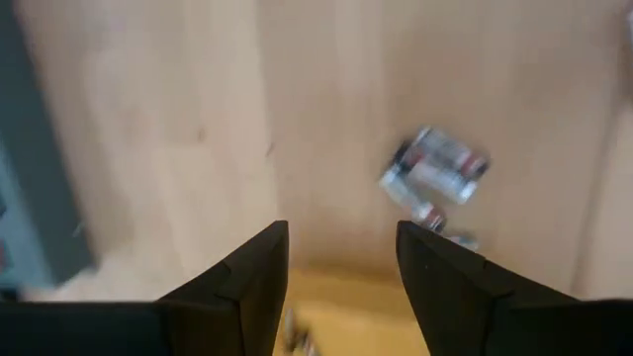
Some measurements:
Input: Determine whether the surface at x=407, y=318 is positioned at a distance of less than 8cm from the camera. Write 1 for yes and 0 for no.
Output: 0
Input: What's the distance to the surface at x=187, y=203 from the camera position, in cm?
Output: About 24.5cm
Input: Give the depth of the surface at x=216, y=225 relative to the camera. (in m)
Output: About 0.246m
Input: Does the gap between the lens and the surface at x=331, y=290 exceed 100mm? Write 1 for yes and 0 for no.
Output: 1
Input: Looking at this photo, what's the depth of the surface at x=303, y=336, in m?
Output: About 0.257m
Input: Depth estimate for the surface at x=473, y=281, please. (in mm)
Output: About 66mm
